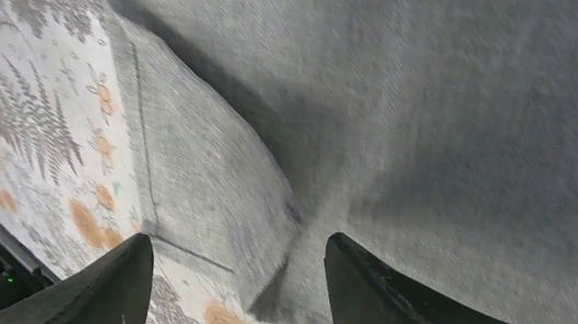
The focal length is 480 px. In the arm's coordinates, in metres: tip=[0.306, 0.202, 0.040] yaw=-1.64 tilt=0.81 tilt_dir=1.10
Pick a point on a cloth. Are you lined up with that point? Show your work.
Cloth: pixel (432, 67)
Spot straight below the gripper: (296, 202)
Error right in the picture ~ 0.035 m
Error up in the picture ~ 0.057 m
Picture right, in the arm's axes = (cos(yaw), sin(yaw)) = (cos(-1.64), sin(-1.64)) = (-0.069, -0.998)
Picture up, in the arm's axes = (-sin(yaw), cos(yaw)) = (0.998, -0.069)
Move = error right * picture right + error up * picture up = 0.035 * (-0.069, -0.998) + 0.057 * (0.998, -0.069) = (0.054, -0.039) m
New position = tip + move = (0.306, 0.202) + (0.054, -0.039) = (0.360, 0.163) m
Length of the move = sqrt(0.054**2 + (-0.039)**2) = 0.067 m
Lined up (within 0.02 m)? 0.067 >= 0.02, so no
